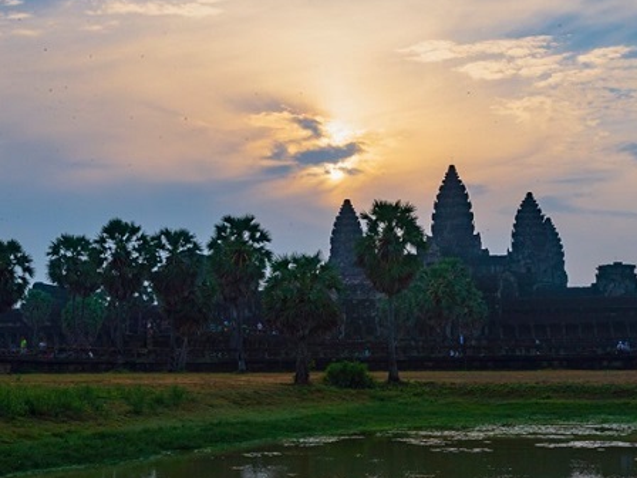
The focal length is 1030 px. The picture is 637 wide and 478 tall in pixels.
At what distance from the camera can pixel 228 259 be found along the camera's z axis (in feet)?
230

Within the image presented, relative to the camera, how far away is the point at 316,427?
37953 millimetres

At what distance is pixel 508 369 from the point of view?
70.7 metres

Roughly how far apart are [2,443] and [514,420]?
2215 centimetres

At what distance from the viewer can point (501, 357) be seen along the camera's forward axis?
7140 cm

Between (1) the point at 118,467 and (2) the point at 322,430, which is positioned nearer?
(1) the point at 118,467

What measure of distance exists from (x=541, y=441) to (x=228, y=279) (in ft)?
134

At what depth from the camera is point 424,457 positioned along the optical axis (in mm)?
27696

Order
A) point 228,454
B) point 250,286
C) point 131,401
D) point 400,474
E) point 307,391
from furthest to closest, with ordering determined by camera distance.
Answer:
point 250,286 > point 307,391 > point 131,401 > point 228,454 > point 400,474

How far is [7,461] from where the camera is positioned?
24.5m

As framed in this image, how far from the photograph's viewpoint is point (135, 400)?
37.2 meters

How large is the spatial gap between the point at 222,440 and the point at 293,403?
14563mm

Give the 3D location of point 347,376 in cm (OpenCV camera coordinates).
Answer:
(155, 729, 5440)

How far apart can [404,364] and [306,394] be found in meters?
24.6

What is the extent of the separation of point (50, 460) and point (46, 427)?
4.92 m

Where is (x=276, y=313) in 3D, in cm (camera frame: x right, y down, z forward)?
(-228, 409, 5619)

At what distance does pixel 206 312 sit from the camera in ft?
243

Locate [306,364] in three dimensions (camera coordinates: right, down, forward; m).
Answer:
(-0.66, 6.94, 56.61)

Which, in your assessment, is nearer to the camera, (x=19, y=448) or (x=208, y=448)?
(x=19, y=448)

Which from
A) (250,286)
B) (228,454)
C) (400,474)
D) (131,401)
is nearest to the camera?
(400,474)

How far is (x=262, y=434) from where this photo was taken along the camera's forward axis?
3458cm

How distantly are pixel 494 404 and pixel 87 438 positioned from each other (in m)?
24.4

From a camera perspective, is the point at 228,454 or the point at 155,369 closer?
the point at 228,454
